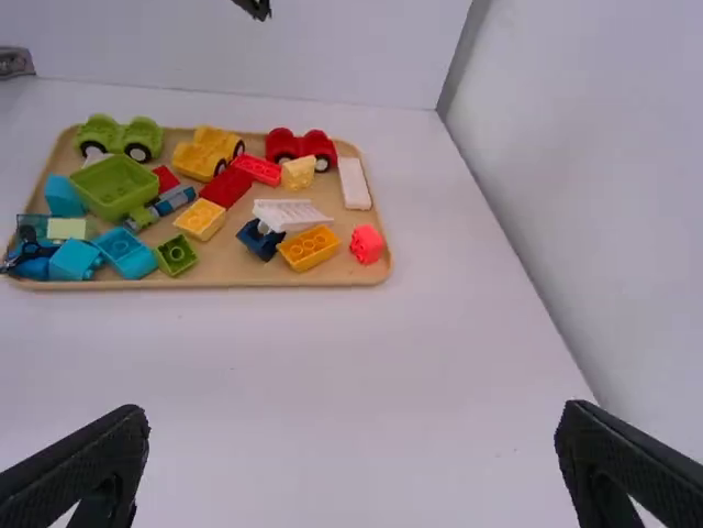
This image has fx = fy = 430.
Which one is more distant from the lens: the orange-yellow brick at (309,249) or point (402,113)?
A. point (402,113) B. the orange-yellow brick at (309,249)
A.
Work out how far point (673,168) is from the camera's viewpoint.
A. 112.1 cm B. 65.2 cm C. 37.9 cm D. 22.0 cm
C.
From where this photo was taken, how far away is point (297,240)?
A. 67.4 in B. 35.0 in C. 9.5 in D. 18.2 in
D.
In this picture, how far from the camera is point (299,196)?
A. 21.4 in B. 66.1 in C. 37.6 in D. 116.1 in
A.
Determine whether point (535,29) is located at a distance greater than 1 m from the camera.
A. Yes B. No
B.
